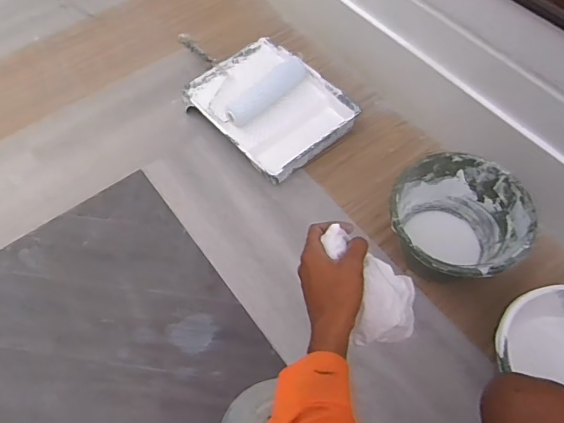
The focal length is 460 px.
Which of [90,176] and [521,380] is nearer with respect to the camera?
[521,380]

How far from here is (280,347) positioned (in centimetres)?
89.7

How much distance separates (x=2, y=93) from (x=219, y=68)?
0.638 metres

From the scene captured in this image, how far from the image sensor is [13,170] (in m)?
1.096

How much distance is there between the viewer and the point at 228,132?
1.080m

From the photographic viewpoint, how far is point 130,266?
0.987 meters

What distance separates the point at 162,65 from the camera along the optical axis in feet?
4.134

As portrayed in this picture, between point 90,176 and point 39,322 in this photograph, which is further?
point 90,176

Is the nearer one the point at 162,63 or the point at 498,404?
the point at 498,404

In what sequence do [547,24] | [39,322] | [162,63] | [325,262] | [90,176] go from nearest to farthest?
[325,262] → [547,24] → [39,322] → [90,176] → [162,63]

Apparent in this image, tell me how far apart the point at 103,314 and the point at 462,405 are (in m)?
0.710

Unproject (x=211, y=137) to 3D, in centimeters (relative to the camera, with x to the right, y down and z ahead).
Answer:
(-17.6, -18.2, 113.4)

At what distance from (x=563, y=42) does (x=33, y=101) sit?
126.8 centimetres

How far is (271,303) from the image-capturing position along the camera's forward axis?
3.028ft

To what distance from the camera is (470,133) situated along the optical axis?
3.411 ft

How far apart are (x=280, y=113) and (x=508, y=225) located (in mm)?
562

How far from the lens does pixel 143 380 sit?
85.2 centimetres

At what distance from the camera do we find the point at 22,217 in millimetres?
1020

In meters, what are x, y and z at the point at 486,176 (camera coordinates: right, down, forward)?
(0.395, -0.067, 0.906)

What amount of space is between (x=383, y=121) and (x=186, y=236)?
561 mm

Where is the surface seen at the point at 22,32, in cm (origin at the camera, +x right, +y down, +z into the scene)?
(-77.6, -53.6, 135.2)

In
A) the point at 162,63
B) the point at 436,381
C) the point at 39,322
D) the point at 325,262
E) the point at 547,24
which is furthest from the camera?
the point at 162,63

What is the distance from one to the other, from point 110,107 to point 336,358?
0.970m
